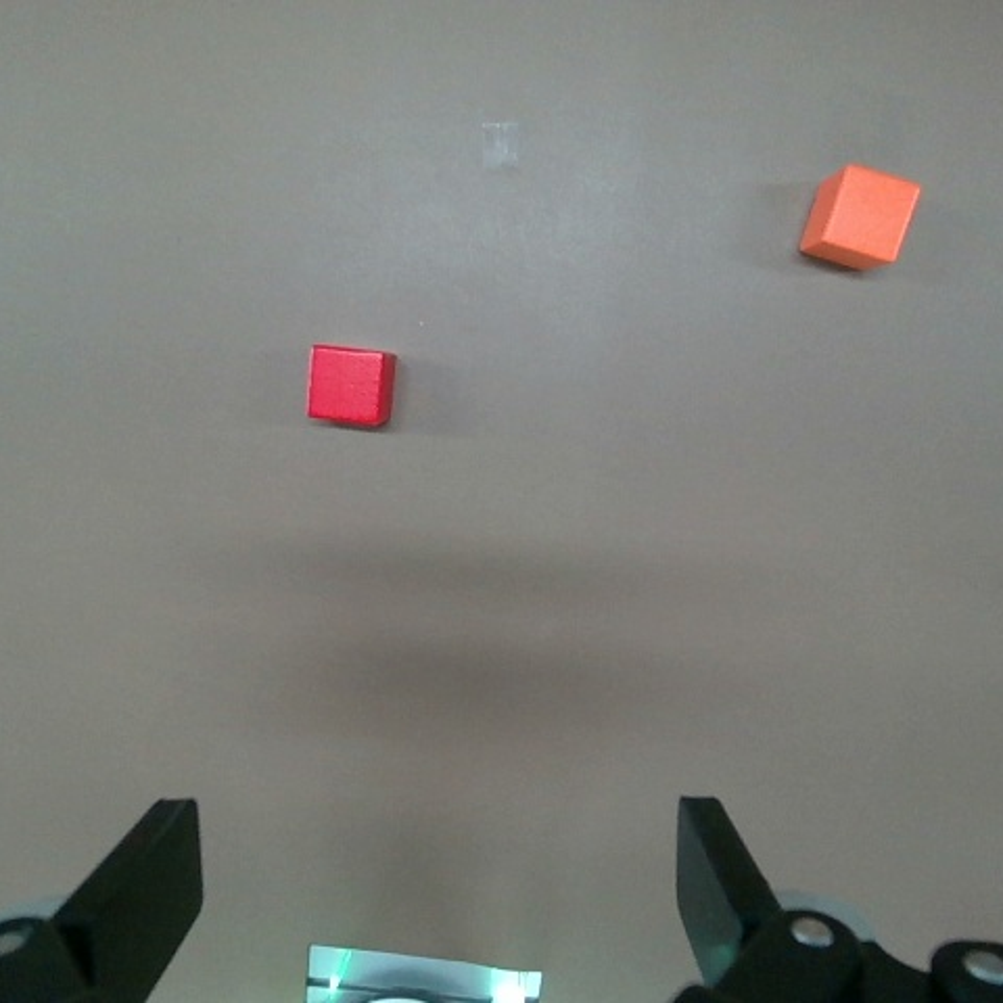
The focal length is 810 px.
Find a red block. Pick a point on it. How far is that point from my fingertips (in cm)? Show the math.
Where the fingertips would meet: pixel (440, 816), depth ≈ 16.4 cm
Red block: pixel (347, 377), depth ≈ 54.1 cm
Ahead = object depth - fingertip depth = 54.1 - 16.4 = 37.7 cm
Right of the fingertips ≈ -8.5 cm
Down from the fingertips ≈ -15.1 cm
Straight-line distance = sqrt(ahead^2 + right^2 + down^2) = sqrt(37.7^2 + (-8.5)^2 + (-15.1)^2) = 41.5 cm
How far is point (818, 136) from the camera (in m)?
0.542
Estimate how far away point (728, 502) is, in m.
0.593
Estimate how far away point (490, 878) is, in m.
0.661
